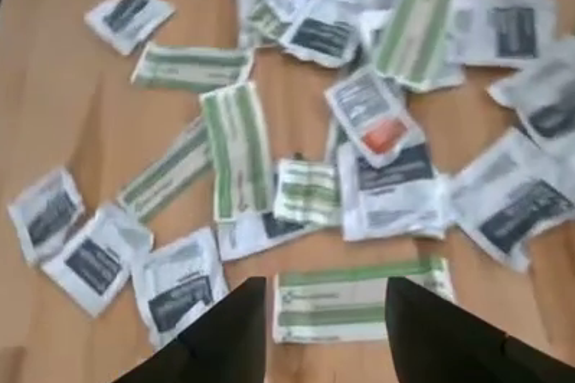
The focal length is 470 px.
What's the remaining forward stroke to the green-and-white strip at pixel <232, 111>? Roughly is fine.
Around 7 in to go.
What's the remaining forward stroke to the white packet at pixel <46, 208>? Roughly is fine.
Around 7 in to go.
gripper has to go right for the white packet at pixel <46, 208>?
No.
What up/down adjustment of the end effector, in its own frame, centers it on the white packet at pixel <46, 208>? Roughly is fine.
The gripper should go 2 in down.
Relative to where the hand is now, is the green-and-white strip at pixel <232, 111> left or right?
The answer is left.
